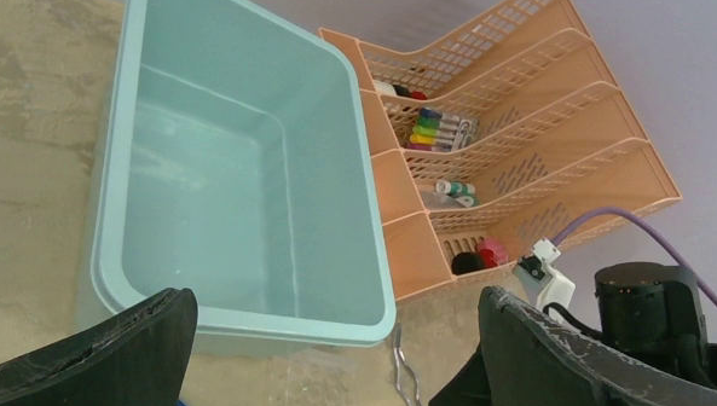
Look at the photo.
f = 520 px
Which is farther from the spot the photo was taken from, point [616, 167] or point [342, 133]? point [616, 167]
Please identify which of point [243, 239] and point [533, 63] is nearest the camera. point [243, 239]
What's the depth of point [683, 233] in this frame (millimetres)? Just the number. 689
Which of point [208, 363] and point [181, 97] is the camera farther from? point [181, 97]
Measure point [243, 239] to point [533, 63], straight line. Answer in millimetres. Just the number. 463
